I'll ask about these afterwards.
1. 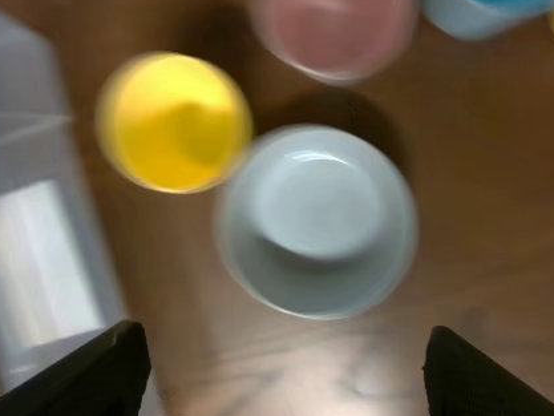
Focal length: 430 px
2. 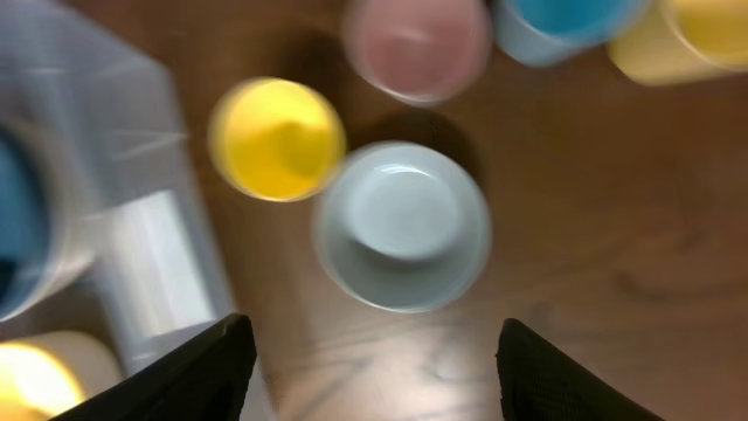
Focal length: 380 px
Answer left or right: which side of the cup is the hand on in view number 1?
left

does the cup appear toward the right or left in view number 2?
right

